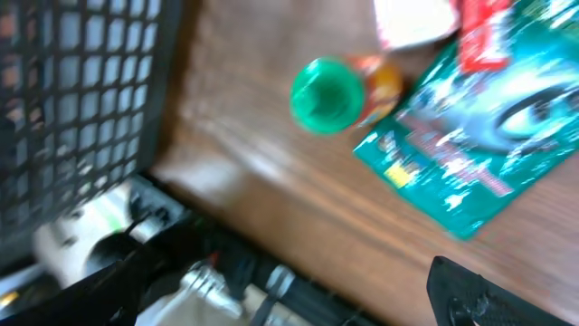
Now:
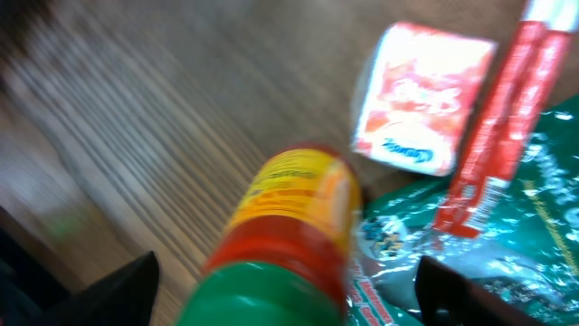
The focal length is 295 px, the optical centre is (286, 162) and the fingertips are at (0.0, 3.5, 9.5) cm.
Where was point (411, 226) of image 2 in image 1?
[454, 81]
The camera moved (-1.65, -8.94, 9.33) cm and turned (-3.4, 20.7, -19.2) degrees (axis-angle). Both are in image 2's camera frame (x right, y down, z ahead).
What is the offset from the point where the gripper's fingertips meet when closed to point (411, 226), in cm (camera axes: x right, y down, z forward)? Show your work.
Match in image 1: (454, 81)
Lens distortion: small
Without the rotation = (454, 81) rotated by (3.4, -20.7, 19.2) degrees = (352, 111)
Disparity in y = 111 - 226 = -115 px
Pixels from centre = 111 - 162 = -51 px
Depth = (focal length * move down - pixels from centre * move ahead) / disparity = (295 * (-8.94) - (-51) * 9.33) / (-115) = (-2637.3 - (-475.83)) / (-115) = -2161.47 / (-115) = 18.8 cm
Right of the camera = (x - centre x) * depth / focal length = (411 - 286) * 18.8 / 295 = 8.0 cm
Down from the camera = (y - centre y) * depth / focal length = (226 - 162) * 18.8 / 295 = 4.1 cm
Offset = (right, down, depth) - fingertips = (8.0, 4.1, 18.8) - (0.0, 3.5, 9.5) = (8.0, 0.6, 9.3) cm
Is that point where the fingertips would close? no
